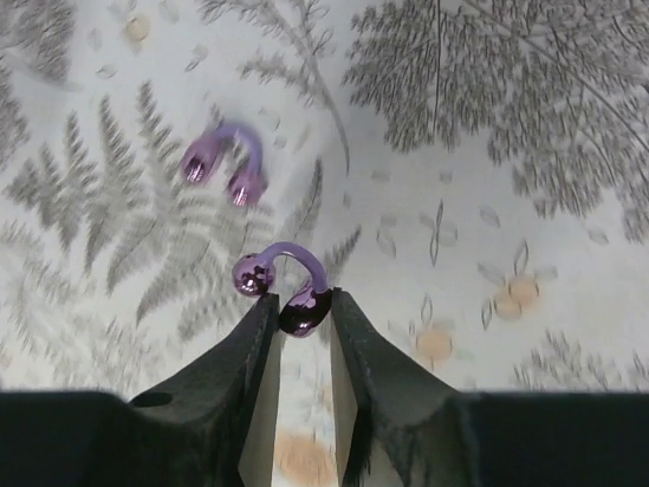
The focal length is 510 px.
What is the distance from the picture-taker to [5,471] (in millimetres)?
30

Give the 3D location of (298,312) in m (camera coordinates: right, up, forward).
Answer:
(-0.007, -0.019, 0.137)

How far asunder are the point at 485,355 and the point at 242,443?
14.1 centimetres

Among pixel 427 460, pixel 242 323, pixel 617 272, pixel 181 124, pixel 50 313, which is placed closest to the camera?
pixel 427 460

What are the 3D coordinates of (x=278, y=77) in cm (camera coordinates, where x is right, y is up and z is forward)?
(-1.6, 5.7, 17.3)

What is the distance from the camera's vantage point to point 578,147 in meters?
0.156

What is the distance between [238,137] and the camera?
0.183 metres

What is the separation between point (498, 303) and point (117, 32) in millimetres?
167

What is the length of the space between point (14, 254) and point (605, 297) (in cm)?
24.2

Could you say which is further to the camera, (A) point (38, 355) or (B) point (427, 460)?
(A) point (38, 355)

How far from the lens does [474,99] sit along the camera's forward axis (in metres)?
0.160

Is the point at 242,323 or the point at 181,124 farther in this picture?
the point at 181,124

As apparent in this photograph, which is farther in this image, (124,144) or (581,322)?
(124,144)

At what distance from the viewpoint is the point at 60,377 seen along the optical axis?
245 mm

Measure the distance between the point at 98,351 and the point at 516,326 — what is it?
181 millimetres

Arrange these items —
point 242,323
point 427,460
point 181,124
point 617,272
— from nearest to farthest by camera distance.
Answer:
point 427,460 → point 242,323 → point 617,272 → point 181,124

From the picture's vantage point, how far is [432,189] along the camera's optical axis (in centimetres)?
17.1

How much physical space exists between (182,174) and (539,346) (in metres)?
0.138

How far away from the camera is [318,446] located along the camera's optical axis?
21.6cm

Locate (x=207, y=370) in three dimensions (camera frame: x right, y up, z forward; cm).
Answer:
(-2.0, -2.2, 8.8)

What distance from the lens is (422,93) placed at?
163mm

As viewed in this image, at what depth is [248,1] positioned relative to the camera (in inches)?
6.62

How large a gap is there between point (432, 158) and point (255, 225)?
0.069m
